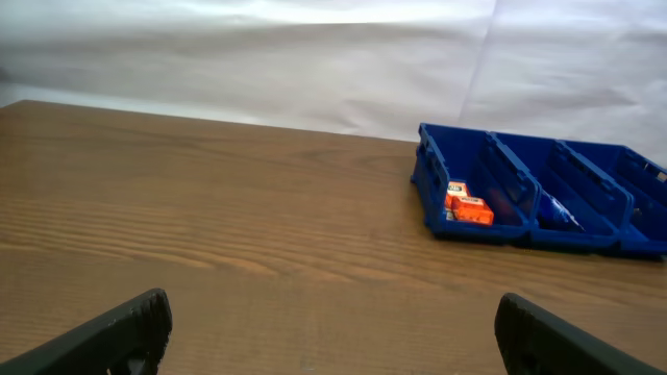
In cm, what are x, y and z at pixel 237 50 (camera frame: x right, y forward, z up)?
(-14.7, 55.4, 22.7)

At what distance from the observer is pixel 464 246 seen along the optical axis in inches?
15.01

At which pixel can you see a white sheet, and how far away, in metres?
(261, 52), 0.554 metres

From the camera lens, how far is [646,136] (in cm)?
59.7

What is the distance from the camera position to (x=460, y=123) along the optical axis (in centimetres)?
59.5

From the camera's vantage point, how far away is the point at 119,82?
0.595 m

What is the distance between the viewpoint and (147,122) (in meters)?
0.581

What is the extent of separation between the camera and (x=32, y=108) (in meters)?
0.579

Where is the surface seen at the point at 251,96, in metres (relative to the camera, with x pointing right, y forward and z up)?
(-0.131, 0.593, 0.162)

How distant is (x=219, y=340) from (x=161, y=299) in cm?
18.5

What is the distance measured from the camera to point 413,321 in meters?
0.290

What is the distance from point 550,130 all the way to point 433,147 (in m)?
0.340

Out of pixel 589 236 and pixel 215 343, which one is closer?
pixel 215 343

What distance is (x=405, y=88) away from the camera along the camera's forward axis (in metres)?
0.568

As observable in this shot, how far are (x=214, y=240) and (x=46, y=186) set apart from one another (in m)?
0.230

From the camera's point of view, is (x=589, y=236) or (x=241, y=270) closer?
(x=241, y=270)

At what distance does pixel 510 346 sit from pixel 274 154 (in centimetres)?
46.7

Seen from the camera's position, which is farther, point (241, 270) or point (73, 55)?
point (73, 55)
